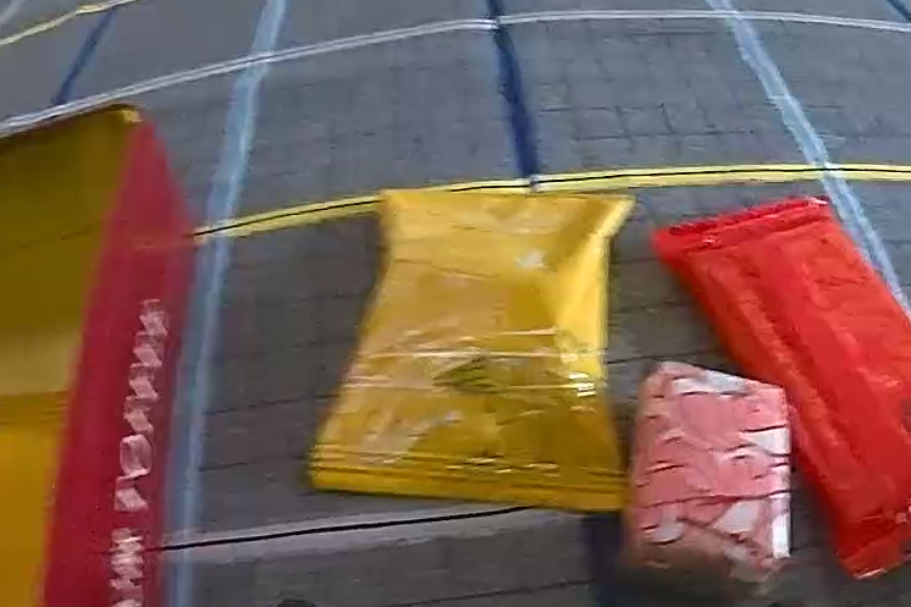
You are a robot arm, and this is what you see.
Suppose the picture is drawn on a screen starting at its bottom row. Which shows up first, the red pack or the pink packet seen at (708, 478)? the pink packet
If the photo were flipped vertically, which side would the pink packet seen at (708, 478) be on, left or right? right
If the robot kept only the left half of the image, would the red pack still be visible? no
